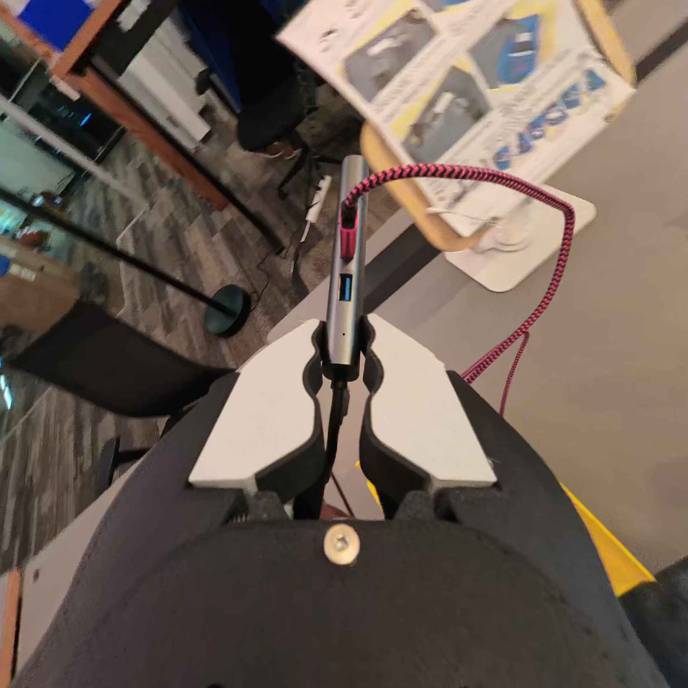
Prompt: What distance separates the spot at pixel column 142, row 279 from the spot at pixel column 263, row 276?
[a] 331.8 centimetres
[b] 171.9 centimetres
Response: [b]

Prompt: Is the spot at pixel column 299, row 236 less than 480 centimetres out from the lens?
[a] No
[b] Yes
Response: [b]

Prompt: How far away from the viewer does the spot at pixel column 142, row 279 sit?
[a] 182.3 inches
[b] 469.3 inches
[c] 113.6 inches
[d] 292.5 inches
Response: [c]

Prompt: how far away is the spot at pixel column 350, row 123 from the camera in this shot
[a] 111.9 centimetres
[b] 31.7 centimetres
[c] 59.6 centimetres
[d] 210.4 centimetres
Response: [d]

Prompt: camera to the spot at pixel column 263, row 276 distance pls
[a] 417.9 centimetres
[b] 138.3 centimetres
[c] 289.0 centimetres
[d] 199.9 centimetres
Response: [d]

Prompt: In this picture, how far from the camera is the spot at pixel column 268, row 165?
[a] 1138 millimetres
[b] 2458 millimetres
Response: [b]

